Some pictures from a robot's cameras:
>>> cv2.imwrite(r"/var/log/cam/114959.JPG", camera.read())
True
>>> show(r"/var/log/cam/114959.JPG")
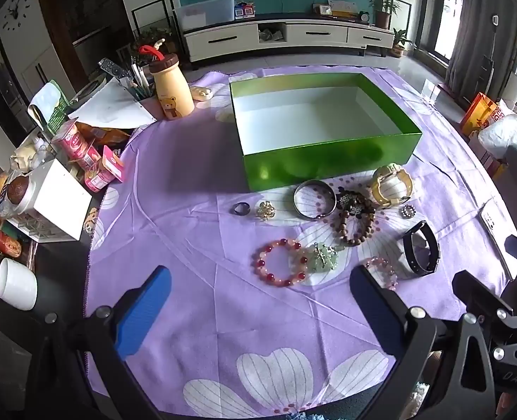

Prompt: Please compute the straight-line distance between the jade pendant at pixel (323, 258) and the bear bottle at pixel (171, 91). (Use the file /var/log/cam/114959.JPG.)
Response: about 40.8 cm

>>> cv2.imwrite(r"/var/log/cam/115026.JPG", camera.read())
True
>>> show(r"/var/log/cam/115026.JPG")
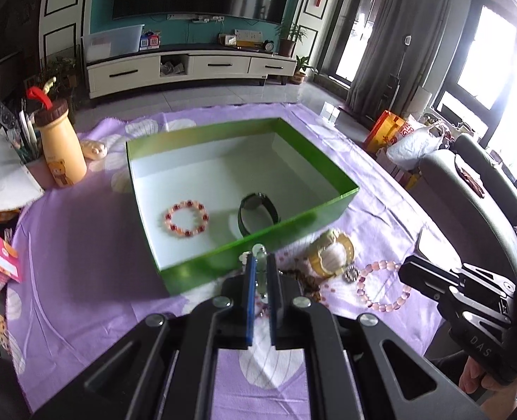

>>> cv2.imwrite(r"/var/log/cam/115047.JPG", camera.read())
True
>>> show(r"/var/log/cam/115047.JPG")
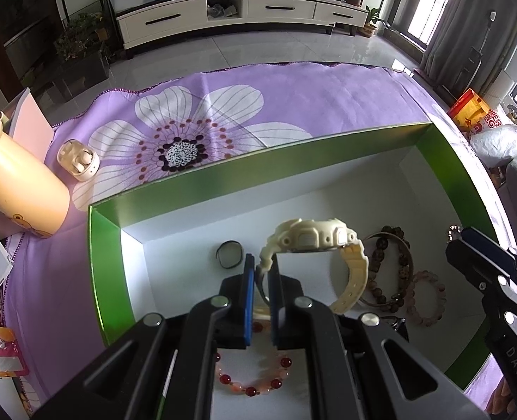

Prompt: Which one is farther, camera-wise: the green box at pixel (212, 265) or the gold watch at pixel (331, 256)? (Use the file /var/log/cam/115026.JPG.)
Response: the gold watch

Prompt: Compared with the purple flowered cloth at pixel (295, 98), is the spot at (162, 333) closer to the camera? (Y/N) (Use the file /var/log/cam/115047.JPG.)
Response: Y

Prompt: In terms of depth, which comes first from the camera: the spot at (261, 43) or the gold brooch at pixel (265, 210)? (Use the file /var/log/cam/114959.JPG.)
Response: the gold brooch at pixel (265, 210)

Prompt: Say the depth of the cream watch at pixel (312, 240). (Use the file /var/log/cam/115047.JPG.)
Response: about 10.3 cm

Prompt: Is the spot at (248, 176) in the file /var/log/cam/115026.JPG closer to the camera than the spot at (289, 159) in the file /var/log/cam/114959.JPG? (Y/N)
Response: N

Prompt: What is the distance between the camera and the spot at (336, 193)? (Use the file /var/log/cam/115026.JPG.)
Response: about 32.6 cm

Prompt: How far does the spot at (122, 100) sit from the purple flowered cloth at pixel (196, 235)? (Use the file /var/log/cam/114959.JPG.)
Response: about 36.9 cm

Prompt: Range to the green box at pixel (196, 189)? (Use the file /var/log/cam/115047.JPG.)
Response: about 11.8 cm

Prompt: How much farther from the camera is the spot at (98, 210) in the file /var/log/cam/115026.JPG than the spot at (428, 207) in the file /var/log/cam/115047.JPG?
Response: 7.5 cm

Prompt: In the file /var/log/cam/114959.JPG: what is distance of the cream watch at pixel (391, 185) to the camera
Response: about 28.9 cm

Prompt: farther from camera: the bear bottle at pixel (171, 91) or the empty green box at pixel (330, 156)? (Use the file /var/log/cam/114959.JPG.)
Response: the bear bottle

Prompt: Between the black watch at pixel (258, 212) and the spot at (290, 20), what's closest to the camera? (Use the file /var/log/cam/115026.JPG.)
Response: the black watch at pixel (258, 212)

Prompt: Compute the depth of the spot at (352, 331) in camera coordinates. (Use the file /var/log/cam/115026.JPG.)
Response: about 6.7 cm

